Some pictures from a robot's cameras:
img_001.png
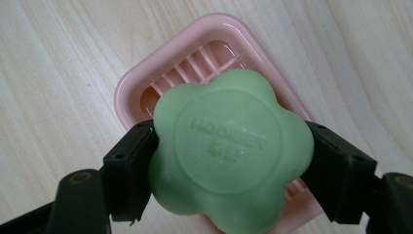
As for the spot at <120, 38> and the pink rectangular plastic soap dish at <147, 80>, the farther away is the spot at <120, 38>.
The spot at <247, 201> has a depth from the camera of 6.4 centimeters.
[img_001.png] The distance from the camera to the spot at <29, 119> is 15.4 centimeters.
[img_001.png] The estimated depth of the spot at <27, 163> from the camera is 15.6 centimeters.
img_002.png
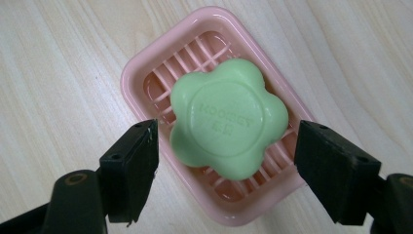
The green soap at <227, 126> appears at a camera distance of 10.5 centimeters.
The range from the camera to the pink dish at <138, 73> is 13.1 centimeters.
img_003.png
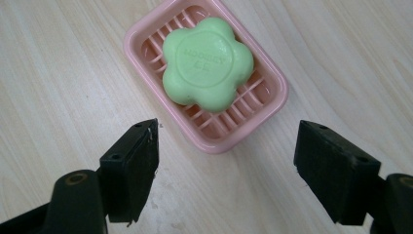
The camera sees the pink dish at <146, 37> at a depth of 17.0 centimeters.
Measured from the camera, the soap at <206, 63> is 13.8 centimeters away.
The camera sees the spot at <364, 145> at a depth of 17.9 centimeters.
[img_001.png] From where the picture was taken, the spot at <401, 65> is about 13.4 centimeters away.
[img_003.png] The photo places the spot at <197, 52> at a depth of 13.9 centimeters.
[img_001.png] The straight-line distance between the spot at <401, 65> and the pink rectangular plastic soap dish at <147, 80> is 15.8 centimeters.
